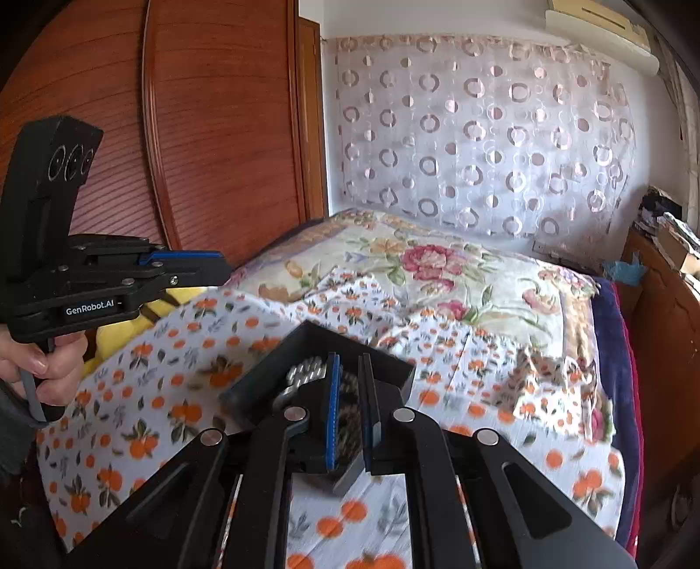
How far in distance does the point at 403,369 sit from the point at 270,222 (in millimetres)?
1103

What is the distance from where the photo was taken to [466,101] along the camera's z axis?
1327mm

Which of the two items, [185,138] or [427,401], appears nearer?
[427,401]

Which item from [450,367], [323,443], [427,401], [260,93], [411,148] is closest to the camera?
[323,443]

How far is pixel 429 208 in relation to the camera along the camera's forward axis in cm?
191.3

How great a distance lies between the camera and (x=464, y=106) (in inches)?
53.49

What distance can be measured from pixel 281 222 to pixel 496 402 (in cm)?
114.1

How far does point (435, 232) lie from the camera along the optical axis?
1.279 m

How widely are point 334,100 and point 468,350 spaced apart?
2119mm

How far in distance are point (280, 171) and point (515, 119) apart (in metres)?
1.508

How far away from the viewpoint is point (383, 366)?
0.791ft

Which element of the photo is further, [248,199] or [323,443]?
[248,199]

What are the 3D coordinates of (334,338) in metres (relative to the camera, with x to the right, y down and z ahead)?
(-0.014, 0.043, 0.268)

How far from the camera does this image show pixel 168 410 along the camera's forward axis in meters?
0.242

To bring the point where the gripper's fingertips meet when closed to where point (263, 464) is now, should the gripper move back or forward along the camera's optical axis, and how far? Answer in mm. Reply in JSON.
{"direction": "back", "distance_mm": 73}

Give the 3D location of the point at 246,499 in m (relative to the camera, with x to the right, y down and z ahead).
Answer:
(-0.023, 0.046, 0.044)

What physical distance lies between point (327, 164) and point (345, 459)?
234.8 centimetres

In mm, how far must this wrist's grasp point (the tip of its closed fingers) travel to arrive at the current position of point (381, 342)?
572

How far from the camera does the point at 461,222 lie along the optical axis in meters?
1.831

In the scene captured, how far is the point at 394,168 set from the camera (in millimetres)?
1887

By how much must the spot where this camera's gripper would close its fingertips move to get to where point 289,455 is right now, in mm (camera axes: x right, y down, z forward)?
(-18, 9, -63)

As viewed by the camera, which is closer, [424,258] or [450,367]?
[450,367]

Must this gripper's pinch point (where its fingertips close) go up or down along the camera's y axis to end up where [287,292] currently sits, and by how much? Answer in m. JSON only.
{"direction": "up", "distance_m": 0.045}

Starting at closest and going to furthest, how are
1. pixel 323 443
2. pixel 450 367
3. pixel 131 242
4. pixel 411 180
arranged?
pixel 323 443
pixel 131 242
pixel 450 367
pixel 411 180

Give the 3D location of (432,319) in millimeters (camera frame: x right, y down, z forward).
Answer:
(238, 68, 745)

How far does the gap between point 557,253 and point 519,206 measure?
0.436 metres

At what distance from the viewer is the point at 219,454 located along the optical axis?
0.059 meters
